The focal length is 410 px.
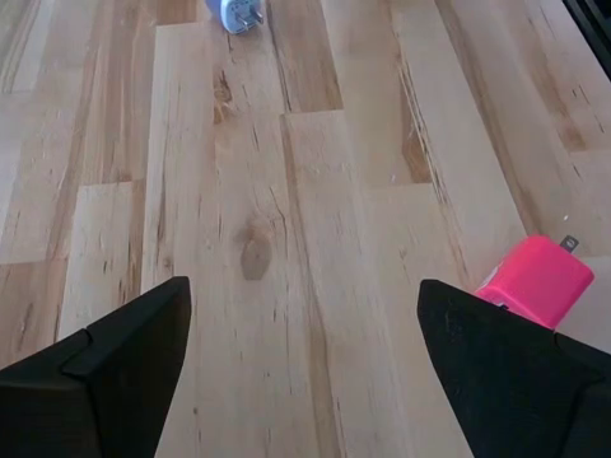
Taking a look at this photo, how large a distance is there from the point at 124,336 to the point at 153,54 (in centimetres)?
28.9

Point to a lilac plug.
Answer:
[237, 13]

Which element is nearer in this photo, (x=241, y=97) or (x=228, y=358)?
(x=228, y=358)

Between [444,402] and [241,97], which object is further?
[241,97]

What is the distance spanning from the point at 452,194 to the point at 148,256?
18.4cm

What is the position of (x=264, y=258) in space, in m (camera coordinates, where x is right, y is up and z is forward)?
(-0.024, -0.017, 0.233)

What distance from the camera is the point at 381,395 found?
20.4 centimetres

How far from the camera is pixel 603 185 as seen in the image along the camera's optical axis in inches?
10.29

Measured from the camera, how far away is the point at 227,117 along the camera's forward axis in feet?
0.908

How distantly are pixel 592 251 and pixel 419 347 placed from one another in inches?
4.53

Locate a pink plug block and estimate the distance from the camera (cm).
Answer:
(536,280), 19.9 cm

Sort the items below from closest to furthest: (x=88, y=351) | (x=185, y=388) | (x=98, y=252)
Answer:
(x=88, y=351), (x=185, y=388), (x=98, y=252)

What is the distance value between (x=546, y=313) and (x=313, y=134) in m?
0.164

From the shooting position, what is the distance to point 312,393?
203mm

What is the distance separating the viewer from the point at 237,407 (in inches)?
7.81

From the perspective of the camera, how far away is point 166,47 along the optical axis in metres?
0.304

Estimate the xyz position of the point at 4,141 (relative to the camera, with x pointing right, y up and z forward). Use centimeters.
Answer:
(-20.6, 6.0, 26.2)

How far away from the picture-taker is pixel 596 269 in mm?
237

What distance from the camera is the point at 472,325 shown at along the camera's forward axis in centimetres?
8.6
